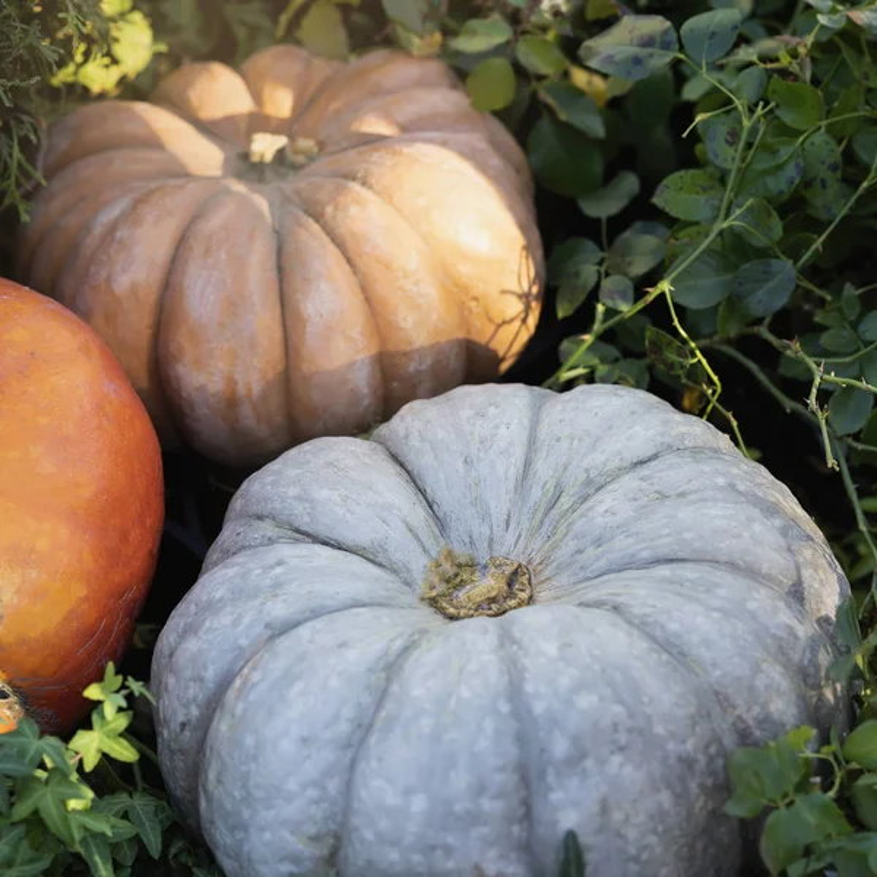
hey which is further back, the large beige pumpkin at (291, 243) or the tan pumpkin stem at (475, 585)
=> The large beige pumpkin
hey which is further back, the green leaf at (632, 47) or the spot at (85, 621)
=> The green leaf at (632, 47)
From the camera, how far is the spot at (0, 464)?
=> 81 cm
I'd like the distance from the camera to the spot at (575, 572).
=> 81 cm
How far is the green leaf at (632, 47) from the large beige pumpkin at (291, 243)?
=> 22 cm
What distance separates the spot at (629, 696) from the camera?
=> 73 cm
